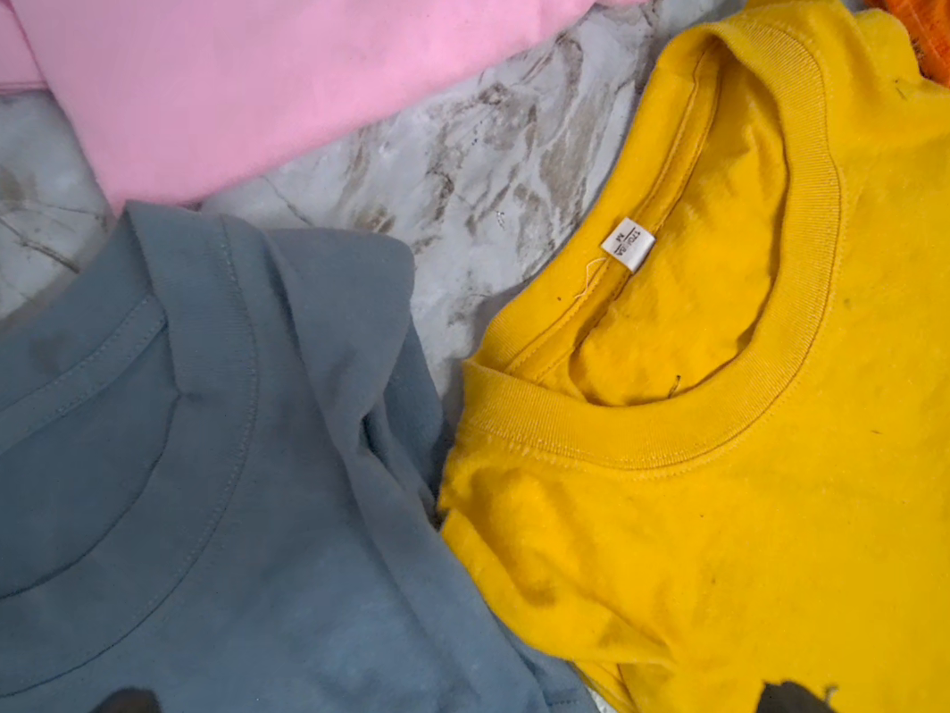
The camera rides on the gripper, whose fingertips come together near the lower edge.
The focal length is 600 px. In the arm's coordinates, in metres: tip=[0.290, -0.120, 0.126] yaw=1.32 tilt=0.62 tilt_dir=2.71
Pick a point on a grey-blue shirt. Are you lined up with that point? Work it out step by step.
Grey-blue shirt: pixel (82, 562)
Going straight down, the gripper lands at: (430, 596)
Offset right in the picture ≈ -0.103 m
Offset up in the picture ≈ 0.011 m
Picture right, in the arm's axes = (cos(yaw), sin(yaw)) = (cos(1.32), sin(1.32)) = (0.248, 0.969)
Picture up, in the arm's axes = (-sin(yaw), cos(yaw)) = (-0.969, 0.248)
Move = offset right × picture right + offset up × picture up = -0.103 × (0.248, 0.969) + 0.011 × (-0.969, 0.248) = (-0.036, -0.097) m
Target = tip + move = (0.290, -0.120) + (-0.036, -0.097) = (0.254, -0.217) m
Length of the move = √((-0.036)² + (-0.097)²) = 0.103 m
Lined up (within 0.02 m)? 0.103 ≥ 0.02, so no
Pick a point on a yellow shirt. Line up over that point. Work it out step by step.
Yellow shirt: pixel (823, 423)
Going straight down, the gripper lands at: (430, 596)
Offset right in the picture ≈ 0.140 m
Offset up in the picture ≈ 0.048 m
Picture right, in the arm's axes = (cos(yaw), sin(yaw)) = (cos(1.32), sin(1.32)) = (0.248, 0.969)
Picture up, in the arm's axes = (-sin(yaw), cos(yaw)) = (-0.969, 0.248)
Move = offset right × picture right + offset up × picture up = 0.140 × (0.248, 0.969) + 0.048 × (-0.969, 0.248) = (-0.012, 0.148) m
Target = tip + move = (0.290, -0.120) + (-0.012, 0.148) = (0.278, 0.028) m
Length of the move = √((-0.012)² + 0.148²) = 0.148 m
Lined up to begin with (within 0.02 m)? 0.148 ≥ 0.02, so no
